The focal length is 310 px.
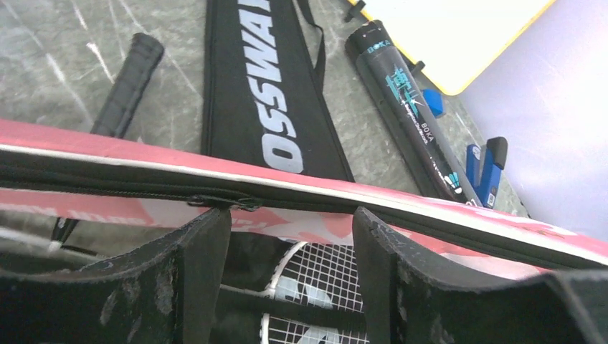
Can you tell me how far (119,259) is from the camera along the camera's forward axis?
3.27 inches

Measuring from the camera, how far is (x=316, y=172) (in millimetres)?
387

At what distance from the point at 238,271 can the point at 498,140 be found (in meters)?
0.501

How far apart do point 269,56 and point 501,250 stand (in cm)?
35.5

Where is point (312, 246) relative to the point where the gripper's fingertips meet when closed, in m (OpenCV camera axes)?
(0.017, 0.065, 0.207)

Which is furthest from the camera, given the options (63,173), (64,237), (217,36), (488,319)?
(217,36)

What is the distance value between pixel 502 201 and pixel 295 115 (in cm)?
46.2

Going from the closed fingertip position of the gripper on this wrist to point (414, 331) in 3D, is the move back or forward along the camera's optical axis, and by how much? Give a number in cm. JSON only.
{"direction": "back", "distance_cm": 8.2}

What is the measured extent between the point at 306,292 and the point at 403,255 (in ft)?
0.894

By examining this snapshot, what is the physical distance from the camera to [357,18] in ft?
1.802

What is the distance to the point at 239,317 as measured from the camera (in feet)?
0.937

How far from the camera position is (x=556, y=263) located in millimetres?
193

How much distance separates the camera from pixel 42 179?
12.9 cm

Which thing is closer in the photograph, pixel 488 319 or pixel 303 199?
pixel 488 319

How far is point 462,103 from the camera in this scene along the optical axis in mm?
645

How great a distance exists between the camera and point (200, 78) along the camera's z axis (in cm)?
36.2

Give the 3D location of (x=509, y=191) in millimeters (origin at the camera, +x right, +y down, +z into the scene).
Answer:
(423, 36, 629)

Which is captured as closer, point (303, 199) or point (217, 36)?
point (303, 199)

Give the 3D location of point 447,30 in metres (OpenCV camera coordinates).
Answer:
(0.251, -0.249, 0.532)

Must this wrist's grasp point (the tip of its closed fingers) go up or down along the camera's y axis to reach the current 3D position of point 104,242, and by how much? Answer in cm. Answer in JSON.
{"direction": "down", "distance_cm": 4.2}

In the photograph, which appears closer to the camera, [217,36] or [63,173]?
[63,173]

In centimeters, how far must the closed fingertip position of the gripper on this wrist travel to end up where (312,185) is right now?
1.8

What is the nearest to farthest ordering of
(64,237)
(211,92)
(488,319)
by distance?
(488,319)
(64,237)
(211,92)

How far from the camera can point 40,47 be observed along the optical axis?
29.0 cm

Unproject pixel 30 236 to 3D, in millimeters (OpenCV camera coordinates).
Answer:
(-215, 49, 242)

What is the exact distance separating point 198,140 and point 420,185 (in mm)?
327

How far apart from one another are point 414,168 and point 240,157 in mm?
272
